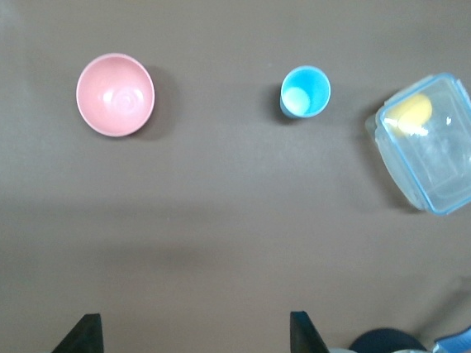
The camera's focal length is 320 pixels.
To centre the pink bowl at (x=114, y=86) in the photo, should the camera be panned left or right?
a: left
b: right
a
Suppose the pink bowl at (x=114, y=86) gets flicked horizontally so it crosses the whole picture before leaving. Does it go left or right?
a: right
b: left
a
